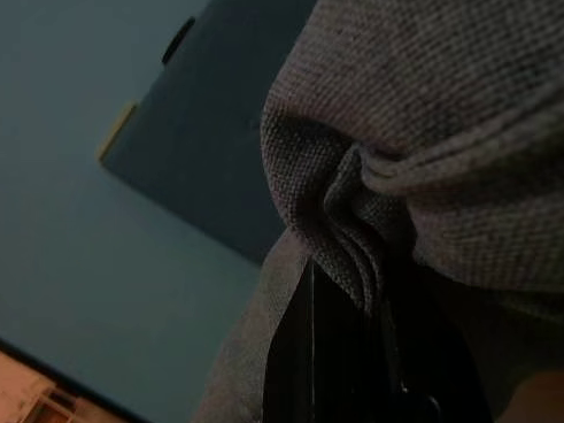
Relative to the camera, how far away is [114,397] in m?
0.921

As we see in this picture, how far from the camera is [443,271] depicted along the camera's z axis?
0.071m

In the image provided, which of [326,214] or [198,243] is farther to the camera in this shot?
[198,243]

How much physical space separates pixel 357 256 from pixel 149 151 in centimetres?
79.9

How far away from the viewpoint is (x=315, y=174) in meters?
0.074

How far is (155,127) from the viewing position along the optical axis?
2.723ft

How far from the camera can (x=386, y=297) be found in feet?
0.244

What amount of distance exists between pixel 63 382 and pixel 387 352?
1.006m

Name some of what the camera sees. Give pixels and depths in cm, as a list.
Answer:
- grey pillow fabric [497,122]: 5.3 cm

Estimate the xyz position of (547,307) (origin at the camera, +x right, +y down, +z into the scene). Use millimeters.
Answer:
(42, 15, 71)

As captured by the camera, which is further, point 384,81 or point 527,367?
point 527,367

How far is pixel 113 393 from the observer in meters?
0.921

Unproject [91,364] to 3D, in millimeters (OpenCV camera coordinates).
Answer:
(-358, 288, 921)

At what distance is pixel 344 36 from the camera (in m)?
0.061

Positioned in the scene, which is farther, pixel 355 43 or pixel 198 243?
pixel 198 243

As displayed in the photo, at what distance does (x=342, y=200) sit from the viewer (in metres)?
0.075
